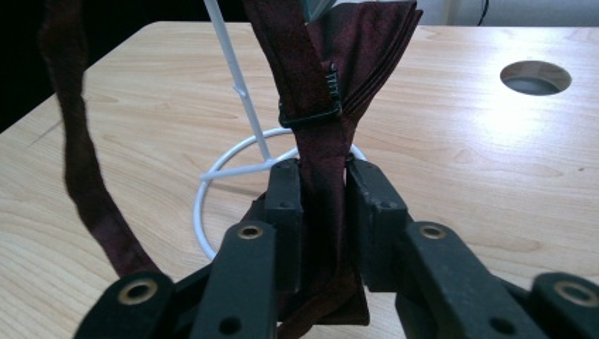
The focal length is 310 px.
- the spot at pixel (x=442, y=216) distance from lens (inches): 8
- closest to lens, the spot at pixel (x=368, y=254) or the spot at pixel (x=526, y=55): spot at pixel (x=368, y=254)
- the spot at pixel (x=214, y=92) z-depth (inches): 13
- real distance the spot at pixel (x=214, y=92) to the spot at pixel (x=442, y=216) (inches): 10
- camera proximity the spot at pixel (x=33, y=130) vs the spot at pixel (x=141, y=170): spot at pixel (x=141, y=170)
